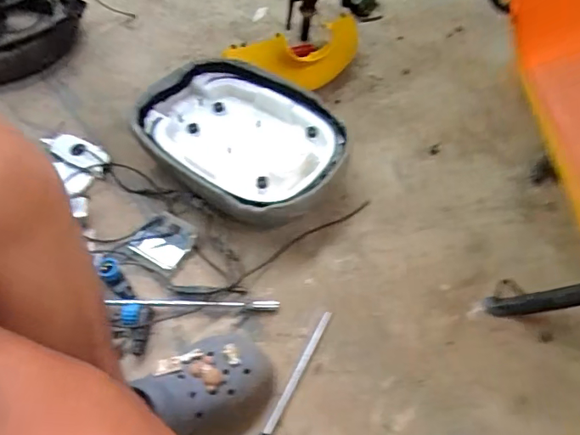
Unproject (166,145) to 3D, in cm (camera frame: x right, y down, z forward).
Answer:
(-20.3, -11.9, 79.2)

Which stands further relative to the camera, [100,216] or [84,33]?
[84,33]

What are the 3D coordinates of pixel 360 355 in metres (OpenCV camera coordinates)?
(0.096, 0.188, 0.655)

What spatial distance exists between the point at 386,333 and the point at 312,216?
0.226 metres

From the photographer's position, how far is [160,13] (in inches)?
42.37

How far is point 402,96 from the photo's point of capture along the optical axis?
96.4 cm

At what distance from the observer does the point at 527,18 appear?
726 millimetres

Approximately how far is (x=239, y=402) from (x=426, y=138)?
1.913 feet

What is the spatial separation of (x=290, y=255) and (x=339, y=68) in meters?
0.421

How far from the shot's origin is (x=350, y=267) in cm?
73.8

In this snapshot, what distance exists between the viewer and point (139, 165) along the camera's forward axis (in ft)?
2.728

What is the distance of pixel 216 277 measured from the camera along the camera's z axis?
2.426 feet

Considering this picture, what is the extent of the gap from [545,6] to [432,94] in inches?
11.84

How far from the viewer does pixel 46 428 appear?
27.0cm

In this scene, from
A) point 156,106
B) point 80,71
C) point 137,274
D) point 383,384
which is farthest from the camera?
point 80,71

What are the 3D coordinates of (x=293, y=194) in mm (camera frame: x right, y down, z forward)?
(5, -36, 744)

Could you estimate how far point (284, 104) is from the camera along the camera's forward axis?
84.9 cm

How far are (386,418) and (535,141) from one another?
568mm

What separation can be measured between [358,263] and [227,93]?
39.4 centimetres

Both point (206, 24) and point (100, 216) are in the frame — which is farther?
point (206, 24)

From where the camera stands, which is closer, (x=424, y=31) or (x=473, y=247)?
(x=473, y=247)

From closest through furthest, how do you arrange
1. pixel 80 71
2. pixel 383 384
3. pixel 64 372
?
pixel 64 372, pixel 383 384, pixel 80 71

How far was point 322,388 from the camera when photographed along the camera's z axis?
2.072ft
